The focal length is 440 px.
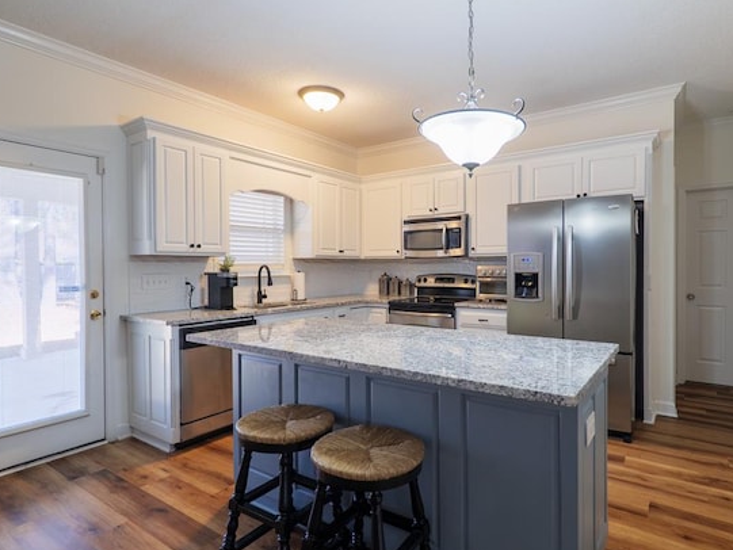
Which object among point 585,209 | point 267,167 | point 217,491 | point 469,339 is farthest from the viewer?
point 267,167

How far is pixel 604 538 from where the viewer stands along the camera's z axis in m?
1.89

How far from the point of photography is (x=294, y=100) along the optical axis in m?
4.00

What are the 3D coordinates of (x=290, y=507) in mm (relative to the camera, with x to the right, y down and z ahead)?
(-302, 937, 1818)

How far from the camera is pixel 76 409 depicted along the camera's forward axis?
321 centimetres

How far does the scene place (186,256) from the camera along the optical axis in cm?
375

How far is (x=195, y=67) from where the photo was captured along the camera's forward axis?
3.36 m

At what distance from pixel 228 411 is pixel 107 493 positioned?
98cm

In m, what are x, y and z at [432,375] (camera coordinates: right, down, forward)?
(0.22, 0.34, 1.48)

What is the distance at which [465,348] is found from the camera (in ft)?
6.31

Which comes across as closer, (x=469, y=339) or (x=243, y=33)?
(x=469, y=339)

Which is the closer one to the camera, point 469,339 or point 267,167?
point 469,339

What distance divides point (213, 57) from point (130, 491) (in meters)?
2.84

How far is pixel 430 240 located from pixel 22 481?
364cm

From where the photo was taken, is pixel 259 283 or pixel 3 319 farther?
pixel 259 283

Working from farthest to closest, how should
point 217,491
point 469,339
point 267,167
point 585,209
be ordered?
1. point 267,167
2. point 585,209
3. point 217,491
4. point 469,339

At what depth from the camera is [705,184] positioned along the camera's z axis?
4375 millimetres

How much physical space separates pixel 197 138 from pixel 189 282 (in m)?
1.17

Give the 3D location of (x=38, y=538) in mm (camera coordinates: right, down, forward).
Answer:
(-1541, 1243, 2197)

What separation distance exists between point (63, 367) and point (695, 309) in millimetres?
5745

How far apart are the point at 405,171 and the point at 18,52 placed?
10.7 ft

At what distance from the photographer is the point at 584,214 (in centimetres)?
326

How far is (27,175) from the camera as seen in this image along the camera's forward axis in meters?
2.98
